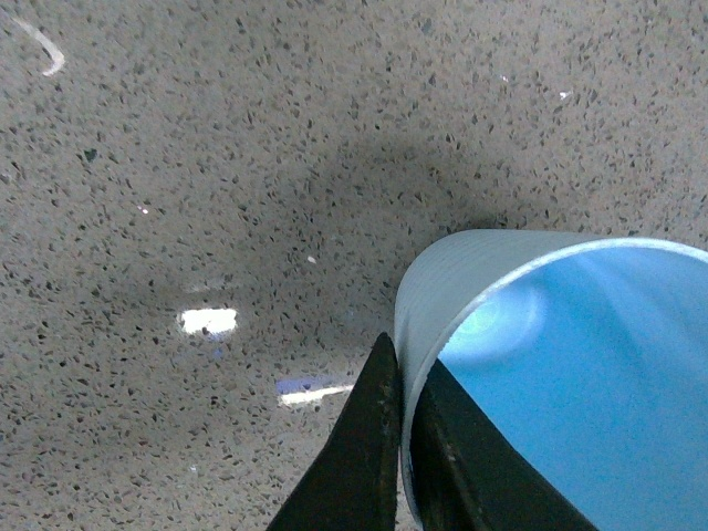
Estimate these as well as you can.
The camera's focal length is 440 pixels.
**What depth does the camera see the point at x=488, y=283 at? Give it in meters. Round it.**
0.08

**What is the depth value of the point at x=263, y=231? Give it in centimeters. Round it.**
15

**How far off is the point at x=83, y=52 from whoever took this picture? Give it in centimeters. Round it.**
13

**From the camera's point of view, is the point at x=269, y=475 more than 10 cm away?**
yes

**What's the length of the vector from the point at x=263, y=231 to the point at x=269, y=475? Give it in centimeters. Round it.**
9

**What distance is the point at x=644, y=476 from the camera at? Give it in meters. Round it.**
0.11

